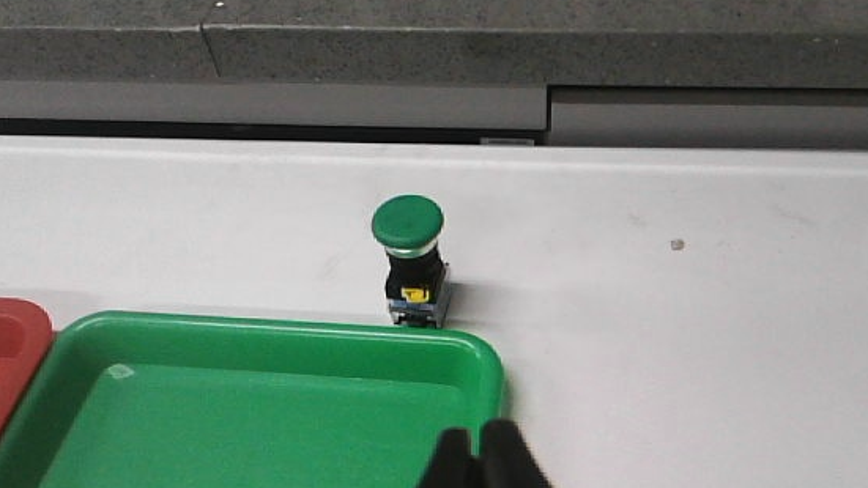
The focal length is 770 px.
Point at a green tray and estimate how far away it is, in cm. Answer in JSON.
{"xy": [194, 476], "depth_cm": 39.9}
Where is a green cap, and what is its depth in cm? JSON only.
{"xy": [407, 221], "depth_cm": 40.2}
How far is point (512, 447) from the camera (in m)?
0.103
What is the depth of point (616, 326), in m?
0.447
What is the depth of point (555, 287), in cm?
46.9
